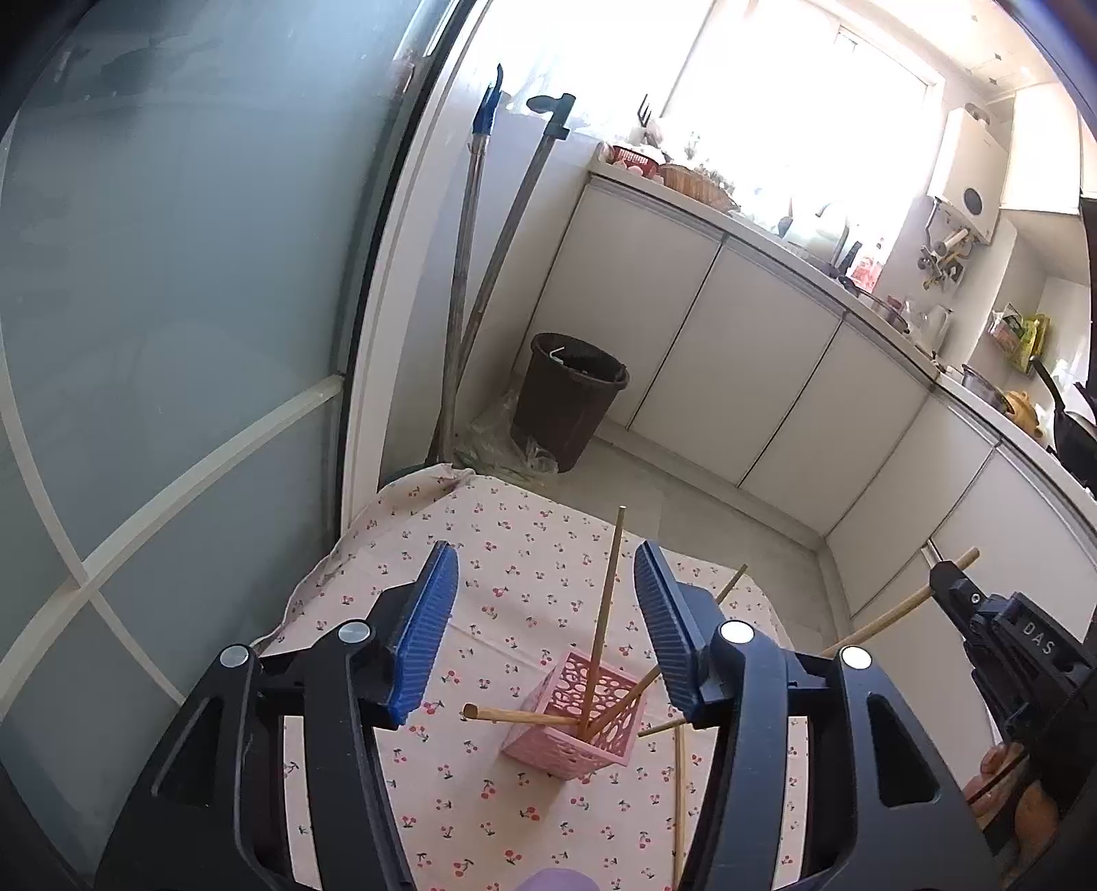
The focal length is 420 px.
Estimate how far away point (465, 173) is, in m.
0.463
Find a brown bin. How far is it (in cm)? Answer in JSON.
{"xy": [573, 382], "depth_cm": 95.9}
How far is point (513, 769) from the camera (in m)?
0.283
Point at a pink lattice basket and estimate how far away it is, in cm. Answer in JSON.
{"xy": [550, 750], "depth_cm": 25.9}
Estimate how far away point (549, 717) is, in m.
0.241
